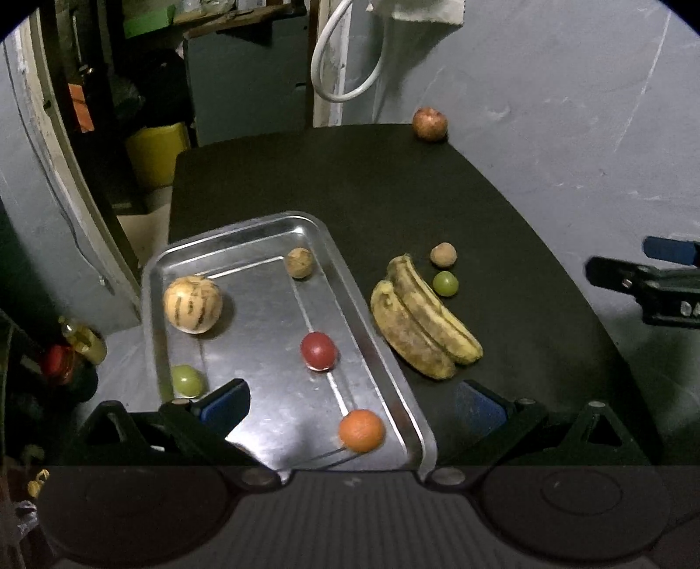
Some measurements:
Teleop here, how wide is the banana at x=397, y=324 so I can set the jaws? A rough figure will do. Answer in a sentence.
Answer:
I'd say 28 mm.
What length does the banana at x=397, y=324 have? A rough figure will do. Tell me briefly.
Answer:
97 mm end to end.
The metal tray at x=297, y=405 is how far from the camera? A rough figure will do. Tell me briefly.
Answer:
Roughly 251 mm.
